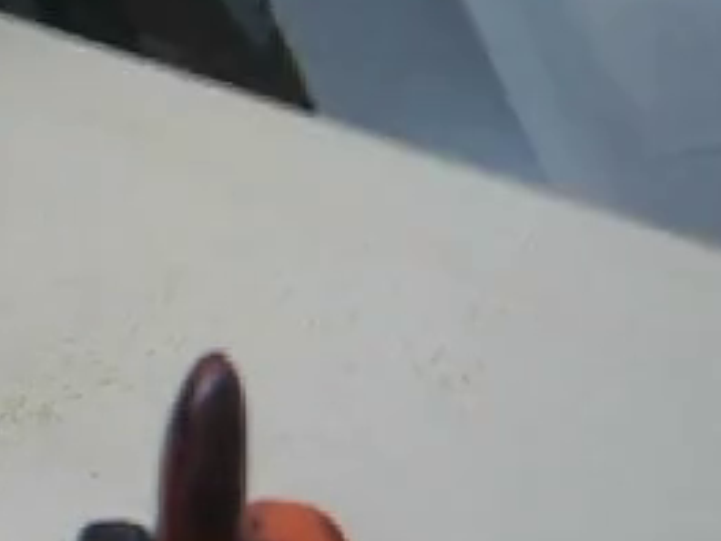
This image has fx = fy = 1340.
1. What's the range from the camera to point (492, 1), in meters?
0.693
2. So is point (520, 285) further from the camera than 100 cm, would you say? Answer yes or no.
No
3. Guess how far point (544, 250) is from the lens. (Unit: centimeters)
46.9
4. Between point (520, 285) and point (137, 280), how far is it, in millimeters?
149
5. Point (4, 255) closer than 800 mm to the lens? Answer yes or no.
Yes
